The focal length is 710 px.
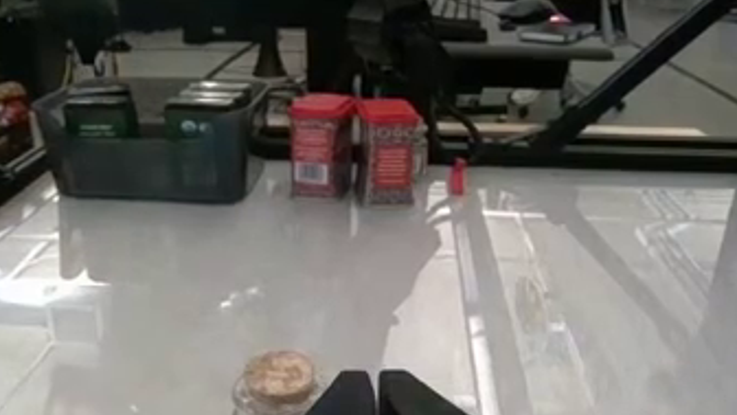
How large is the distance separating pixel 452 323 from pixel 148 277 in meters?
0.213

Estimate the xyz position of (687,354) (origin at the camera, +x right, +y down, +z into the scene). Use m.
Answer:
(0.187, 0.087, 0.426)

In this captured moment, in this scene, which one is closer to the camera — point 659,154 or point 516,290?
point 516,290

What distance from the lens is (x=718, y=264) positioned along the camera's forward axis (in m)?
0.546

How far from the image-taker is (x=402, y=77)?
2.352ft

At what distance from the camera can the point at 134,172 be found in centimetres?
61.2

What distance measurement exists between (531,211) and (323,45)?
602 mm

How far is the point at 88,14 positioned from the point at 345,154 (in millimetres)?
238

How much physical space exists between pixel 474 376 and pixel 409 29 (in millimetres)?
400

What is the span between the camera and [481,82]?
119.3 centimetres

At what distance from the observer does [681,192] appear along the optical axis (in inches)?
27.08

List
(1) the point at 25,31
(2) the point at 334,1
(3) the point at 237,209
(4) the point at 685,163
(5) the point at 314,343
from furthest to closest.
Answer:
1. (1) the point at 25,31
2. (2) the point at 334,1
3. (4) the point at 685,163
4. (3) the point at 237,209
5. (5) the point at 314,343

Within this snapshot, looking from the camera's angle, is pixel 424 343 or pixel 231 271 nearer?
pixel 424 343

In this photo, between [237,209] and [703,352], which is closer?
[703,352]

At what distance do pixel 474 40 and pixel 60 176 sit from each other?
73.9 cm

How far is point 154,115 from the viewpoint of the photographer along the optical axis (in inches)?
24.84

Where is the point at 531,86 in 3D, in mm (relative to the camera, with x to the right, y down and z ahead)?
(259, -191, 1189)

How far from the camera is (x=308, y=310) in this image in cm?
45.7

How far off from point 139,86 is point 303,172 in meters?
0.186

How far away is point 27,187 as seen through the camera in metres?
0.645

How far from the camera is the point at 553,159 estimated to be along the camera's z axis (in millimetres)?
753

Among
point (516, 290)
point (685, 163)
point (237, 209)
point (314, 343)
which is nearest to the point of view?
point (314, 343)

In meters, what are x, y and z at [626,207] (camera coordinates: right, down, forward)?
(0.226, 0.001, 0.648)
